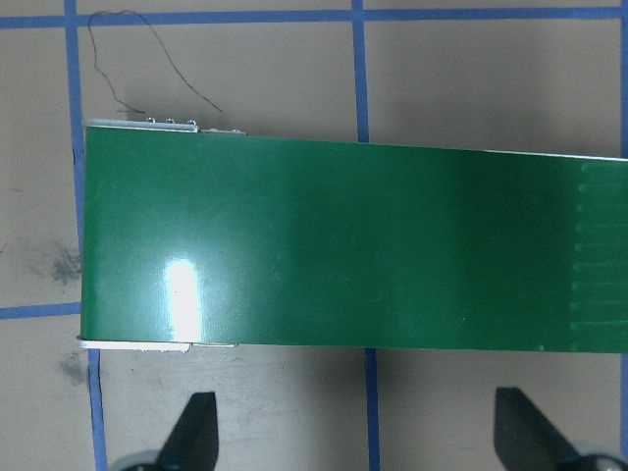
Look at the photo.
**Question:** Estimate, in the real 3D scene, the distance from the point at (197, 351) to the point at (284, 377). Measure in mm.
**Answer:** Close to 80 mm.

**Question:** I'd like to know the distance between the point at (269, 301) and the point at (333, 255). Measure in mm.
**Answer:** Best guess: 58 mm.

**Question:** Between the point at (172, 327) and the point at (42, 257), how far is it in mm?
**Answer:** Approximately 151 mm.

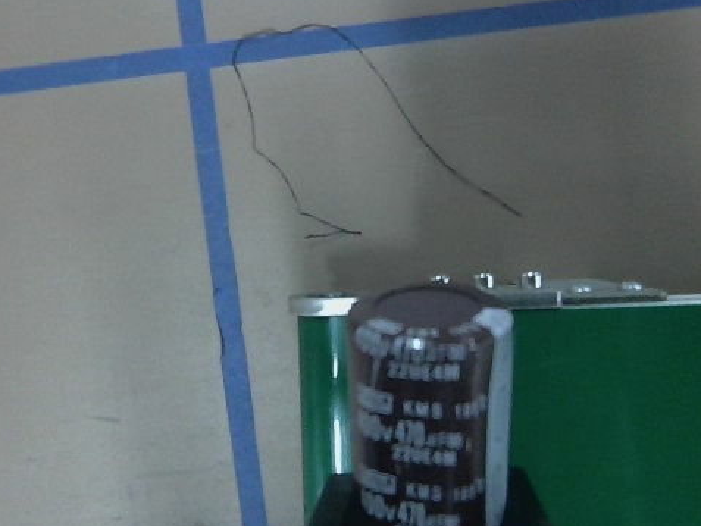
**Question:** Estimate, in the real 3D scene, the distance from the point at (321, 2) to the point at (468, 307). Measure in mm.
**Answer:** Close to 189 mm.

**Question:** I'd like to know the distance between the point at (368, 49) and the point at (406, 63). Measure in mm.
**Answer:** Best guess: 17 mm.

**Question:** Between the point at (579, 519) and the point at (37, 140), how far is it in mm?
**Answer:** Approximately 245 mm.

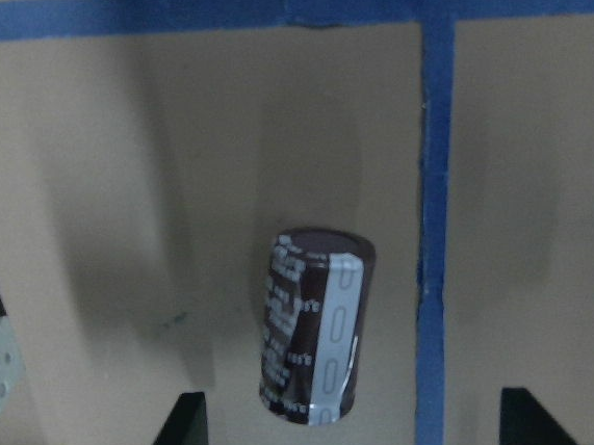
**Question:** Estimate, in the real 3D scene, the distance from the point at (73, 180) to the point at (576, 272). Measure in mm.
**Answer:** Close to 166 mm.

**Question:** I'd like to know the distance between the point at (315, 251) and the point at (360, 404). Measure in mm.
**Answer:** Best guess: 76 mm.

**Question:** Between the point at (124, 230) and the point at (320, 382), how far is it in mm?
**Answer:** Approximately 73 mm.

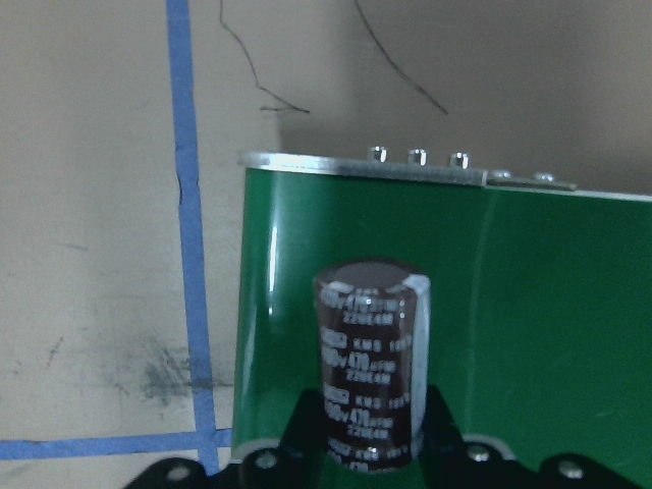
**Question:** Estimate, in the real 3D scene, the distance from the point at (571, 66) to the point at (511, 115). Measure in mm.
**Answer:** Close to 36 mm.

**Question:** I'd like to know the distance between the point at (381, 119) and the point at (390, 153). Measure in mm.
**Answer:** Best guess: 16 mm.

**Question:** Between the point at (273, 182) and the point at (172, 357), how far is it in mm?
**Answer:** Approximately 126 mm.

